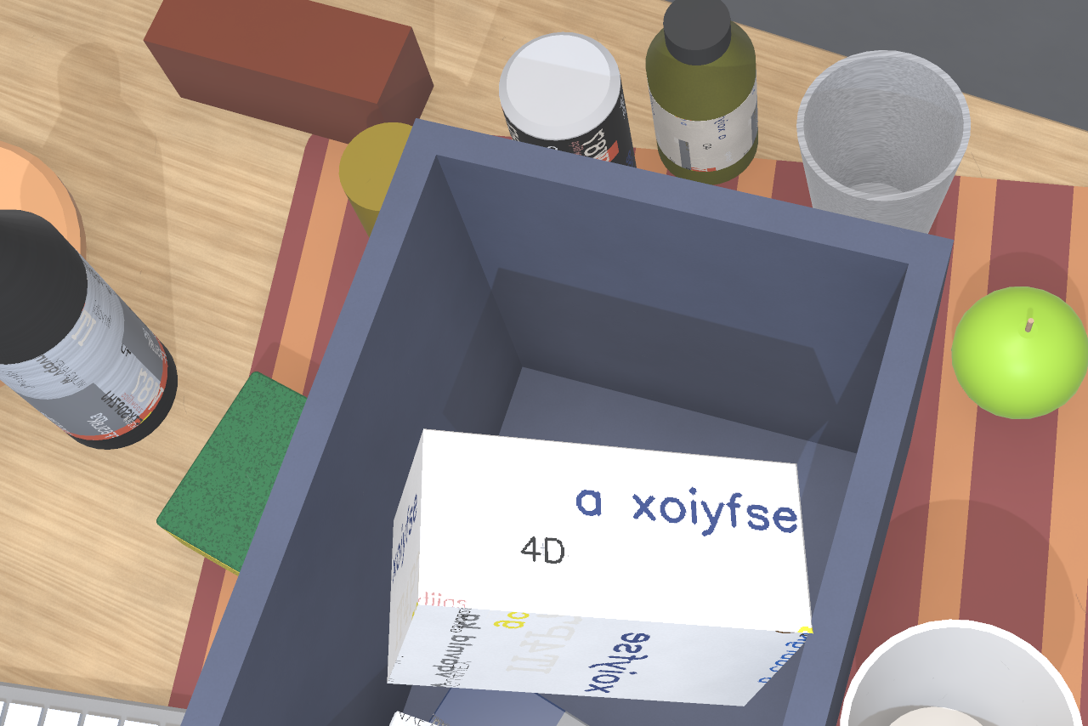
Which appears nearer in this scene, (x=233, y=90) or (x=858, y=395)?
(x=858, y=395)

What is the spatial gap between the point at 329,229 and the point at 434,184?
0.249 meters

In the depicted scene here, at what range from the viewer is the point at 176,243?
2.860 feet

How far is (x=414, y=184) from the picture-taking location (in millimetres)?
612

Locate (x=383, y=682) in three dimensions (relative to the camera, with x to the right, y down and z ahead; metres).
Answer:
(-0.069, 0.137, 0.720)

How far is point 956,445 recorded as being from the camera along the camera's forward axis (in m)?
0.775

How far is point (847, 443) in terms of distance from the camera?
30.24 inches

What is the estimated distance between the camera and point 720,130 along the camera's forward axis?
2.594 feet

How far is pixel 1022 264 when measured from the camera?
0.803m

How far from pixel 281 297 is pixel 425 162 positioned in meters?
0.255

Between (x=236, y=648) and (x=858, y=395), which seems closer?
(x=236, y=648)

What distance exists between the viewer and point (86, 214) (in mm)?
886

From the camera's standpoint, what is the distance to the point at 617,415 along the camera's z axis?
31.48 inches

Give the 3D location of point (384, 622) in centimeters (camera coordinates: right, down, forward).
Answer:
(-6.7, 10.8, 69.9)

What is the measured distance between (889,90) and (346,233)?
0.926ft

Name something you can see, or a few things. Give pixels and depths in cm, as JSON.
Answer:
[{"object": "cup", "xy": [882, 138], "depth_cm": 79.1}, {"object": "bottle", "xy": [703, 93], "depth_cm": 76.5}]

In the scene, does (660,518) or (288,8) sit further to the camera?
(288,8)

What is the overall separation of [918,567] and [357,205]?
303mm
